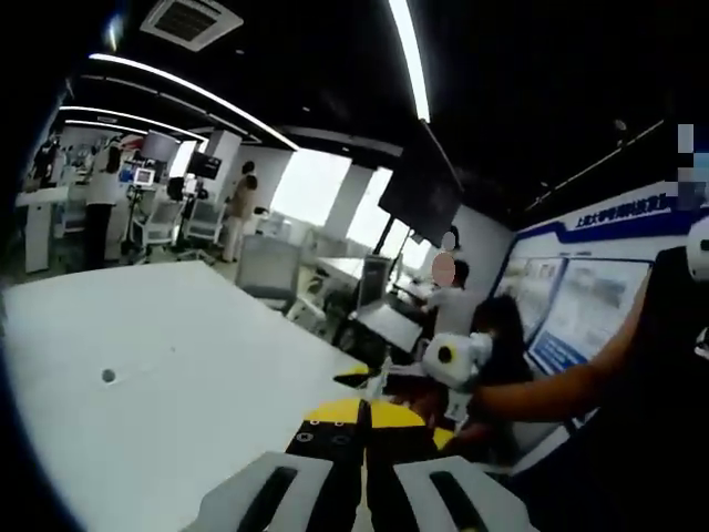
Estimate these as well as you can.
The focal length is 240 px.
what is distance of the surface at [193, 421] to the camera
Roughly 30.2 cm from the viewpoint.
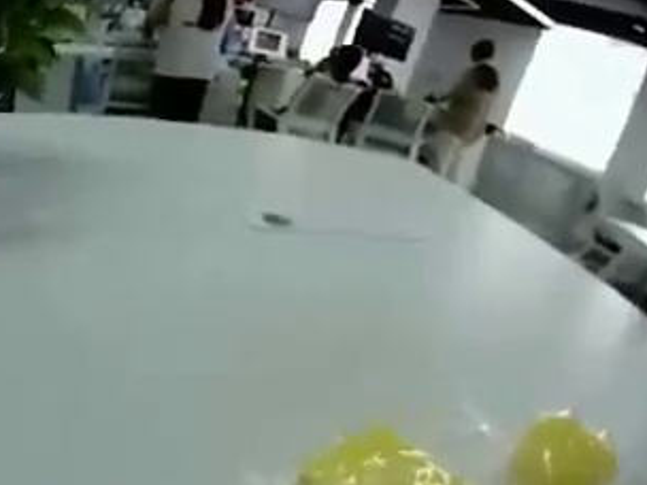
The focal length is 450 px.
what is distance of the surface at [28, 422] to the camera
Roughly 21.7 cm from the viewpoint.
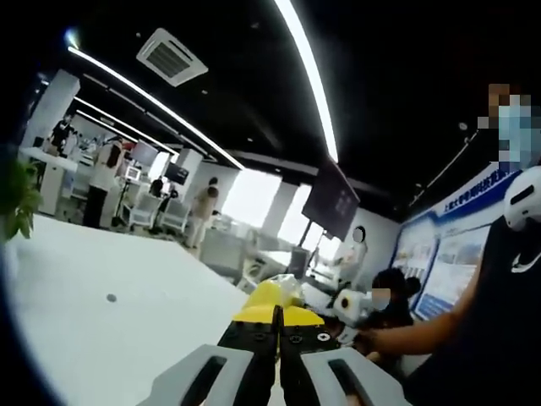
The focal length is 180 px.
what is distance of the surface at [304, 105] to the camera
Roughly 220.8 cm from the viewpoint.
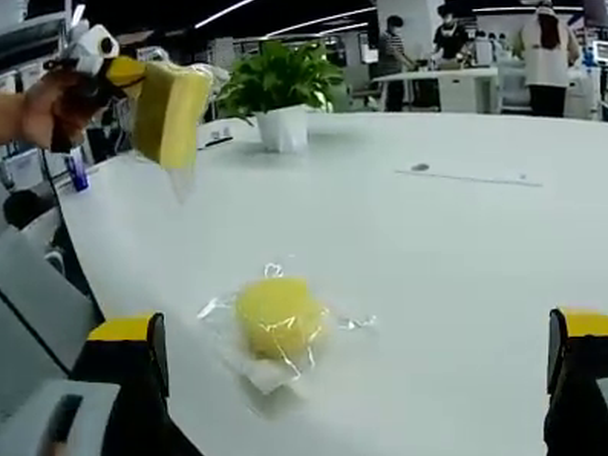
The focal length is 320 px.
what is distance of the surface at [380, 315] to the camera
Roughly 30.0 cm from the viewpoint.
